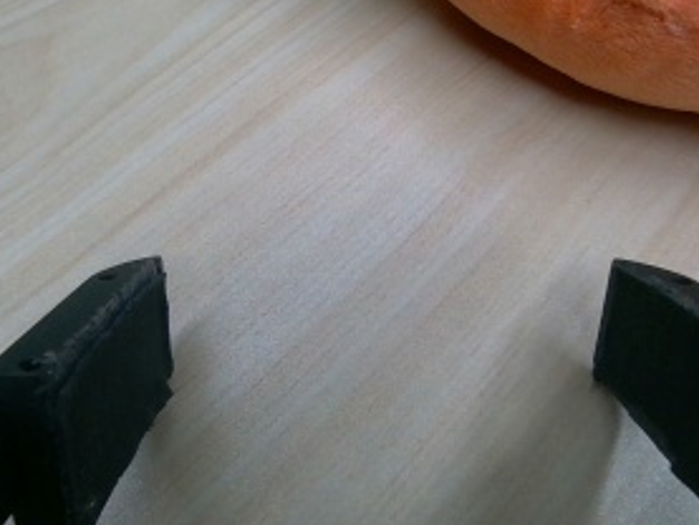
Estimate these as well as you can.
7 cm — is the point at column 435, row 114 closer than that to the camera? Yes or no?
no
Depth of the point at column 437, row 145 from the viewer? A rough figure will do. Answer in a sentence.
Looking through the camera, the point at column 437, row 145 is about 13 cm away.
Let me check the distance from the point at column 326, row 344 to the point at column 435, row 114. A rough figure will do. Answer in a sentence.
Measured in 3D, the distance from the point at column 326, row 344 to the point at column 435, row 114 is 6 cm.
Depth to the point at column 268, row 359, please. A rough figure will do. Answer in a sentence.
The depth of the point at column 268, row 359 is 11 cm.
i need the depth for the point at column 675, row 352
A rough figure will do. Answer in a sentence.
Looking through the camera, the point at column 675, row 352 is about 8 cm away.
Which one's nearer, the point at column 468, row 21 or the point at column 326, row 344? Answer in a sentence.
Of the two, the point at column 468, row 21 and the point at column 326, row 344, the one nearest the camera is the point at column 326, row 344.
